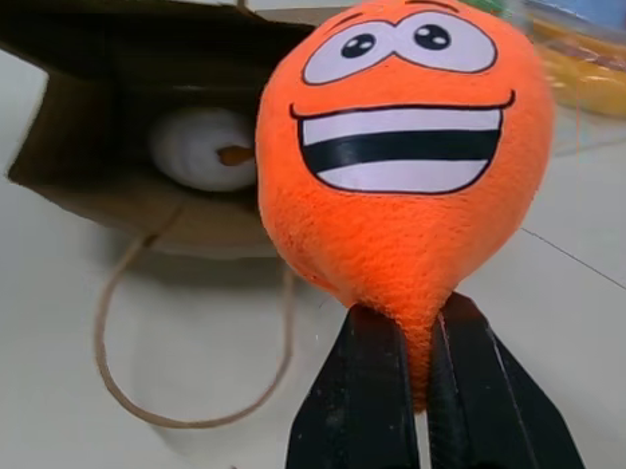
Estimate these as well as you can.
Measure the width of the orange carrot plush toy seen at (405, 121) from the image. [meters]
It measures about 0.062 meters.

Give me the direct distance from the white egg seen at (203, 148) to the orange carrot plush toy seen at (405, 121). [meters]
The distance is about 0.223 meters.

What's the depth to the orange carrot plush toy seen at (405, 121)? [meters]
It's roughly 0.101 meters from the lens.

Give me the depth of the white egg seen at (203, 148). [meters]
It's about 0.299 meters away.

